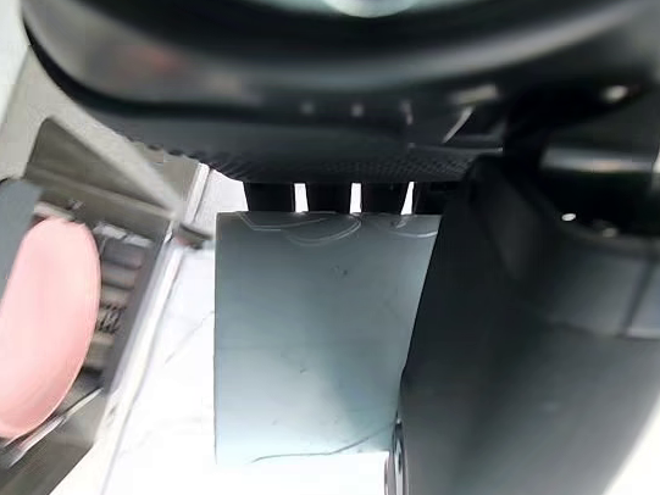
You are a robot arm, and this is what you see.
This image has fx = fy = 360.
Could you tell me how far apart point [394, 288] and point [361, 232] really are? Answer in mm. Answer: Around 16mm.
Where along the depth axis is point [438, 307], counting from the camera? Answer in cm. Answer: I'd estimate 6.0cm.
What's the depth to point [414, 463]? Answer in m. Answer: 0.065m, roughly.
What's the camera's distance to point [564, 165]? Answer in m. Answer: I'd say 0.045m.
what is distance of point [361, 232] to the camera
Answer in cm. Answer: 9.1cm from the camera.
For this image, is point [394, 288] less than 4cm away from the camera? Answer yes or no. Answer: No.
